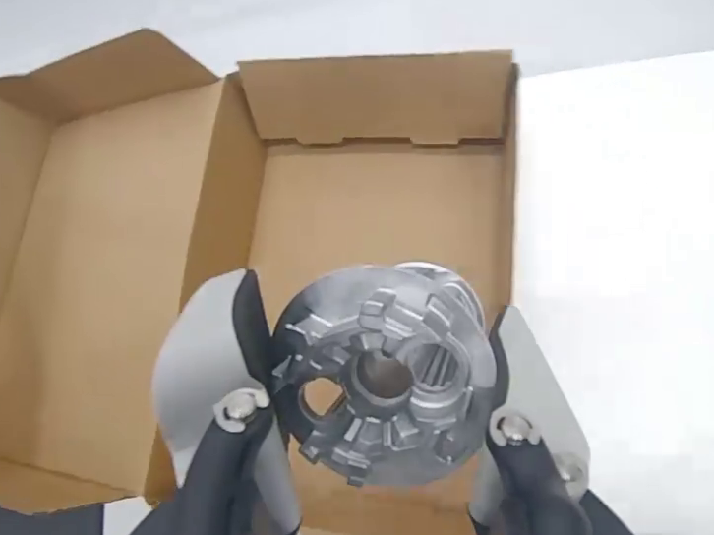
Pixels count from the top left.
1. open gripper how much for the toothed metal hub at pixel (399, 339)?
Best guess: 5.3 centimeters.
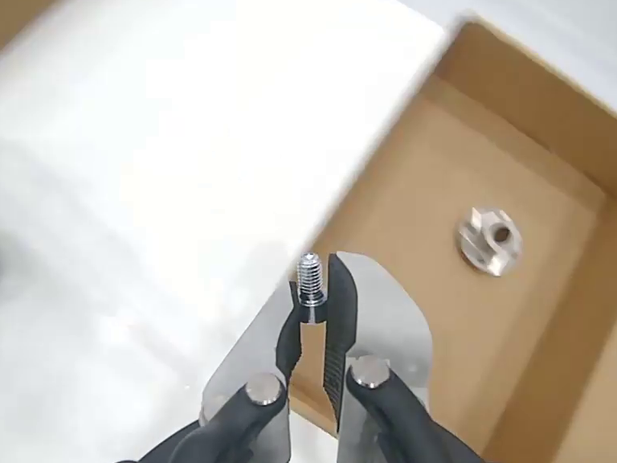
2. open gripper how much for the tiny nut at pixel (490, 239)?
Best guess: 5.4 centimeters.
